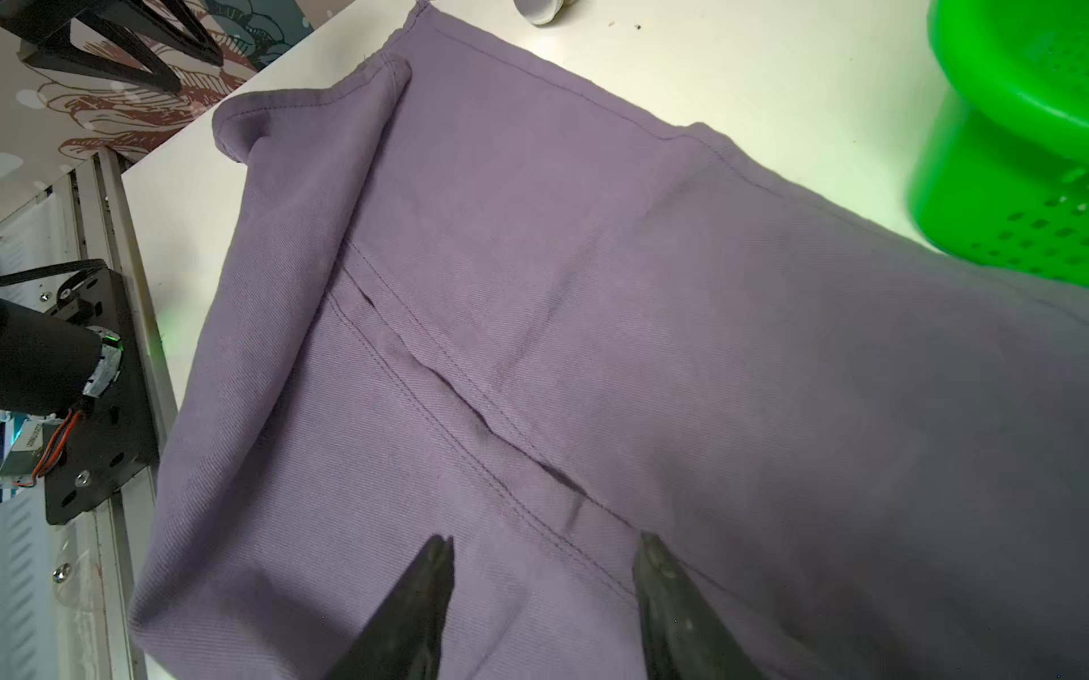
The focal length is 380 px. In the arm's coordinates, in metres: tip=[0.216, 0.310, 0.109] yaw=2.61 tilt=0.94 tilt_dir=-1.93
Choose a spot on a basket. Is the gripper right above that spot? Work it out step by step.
Basket: at (970, 216)
Going straight down, the gripper lands at: (589, 546)
Error right in the image ≈ 0.175 m
Error up in the image ≈ 0.122 m
Image right, in the arm's axes = (cos(yaw), sin(yaw)) = (cos(2.61), sin(2.61)) = (-0.862, 0.507)
Image up, in the arm's axes = (-sin(yaw), cos(yaw)) = (-0.507, -0.862)
Move = error right × image right + error up × image up = 0.175 × (-0.862, 0.507) + 0.122 × (-0.507, -0.862) = (-0.213, -0.016) m
New position = tip + move = (0.216, 0.310) + (-0.213, -0.016) = (0.003, 0.294) m
Length of the move = √((-0.213)² + (-0.016)²) = 0.214 m
Lined up (within 0.02 m)? 0.214 ≥ 0.02, so no
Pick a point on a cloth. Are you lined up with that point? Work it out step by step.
Cloth: at (550, 336)
Going straight down, the gripper lands at: (589, 546)
Error right in the image ≈ -0.017 m
Error up in the image ≈ 0.102 m
Image right, in the arm's axes = (cos(yaw), sin(yaw)) = (cos(2.61), sin(2.61)) = (-0.862, 0.507)
Image up, in the arm's axes = (-sin(yaw), cos(yaw)) = (-0.507, -0.862)
Move = error right × image right + error up × image up = -0.017 × (-0.862, 0.507) + 0.102 × (-0.507, -0.862) = (-0.037, -0.097) m
New position = tip + move = (0.216, 0.310) + (-0.037, -0.097) = (0.179, 0.213) m
Length of the move = √((-0.037)² + (-0.097)²) = 0.104 m
Lined up (within 0.02 m)? 0.104 ≥ 0.02, so no
